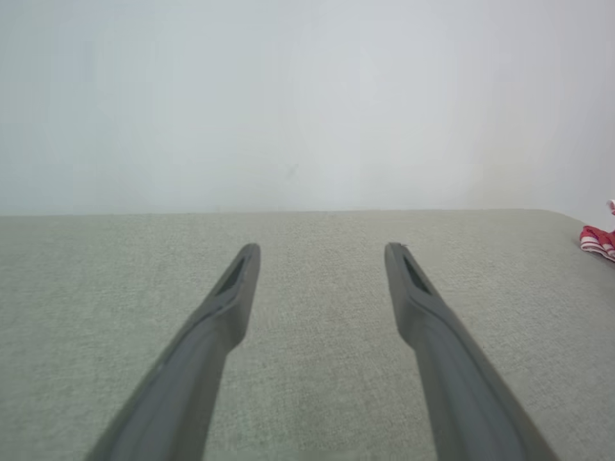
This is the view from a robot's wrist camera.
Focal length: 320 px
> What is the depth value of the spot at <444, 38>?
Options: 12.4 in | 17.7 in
17.7 in
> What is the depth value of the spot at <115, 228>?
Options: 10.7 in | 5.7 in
10.7 in
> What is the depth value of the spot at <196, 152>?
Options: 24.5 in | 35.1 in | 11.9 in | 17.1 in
17.1 in
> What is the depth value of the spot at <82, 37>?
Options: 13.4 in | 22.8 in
13.4 in
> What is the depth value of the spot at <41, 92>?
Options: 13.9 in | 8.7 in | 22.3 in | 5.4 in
13.9 in
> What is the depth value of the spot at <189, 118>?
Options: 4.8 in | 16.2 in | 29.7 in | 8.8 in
16.2 in
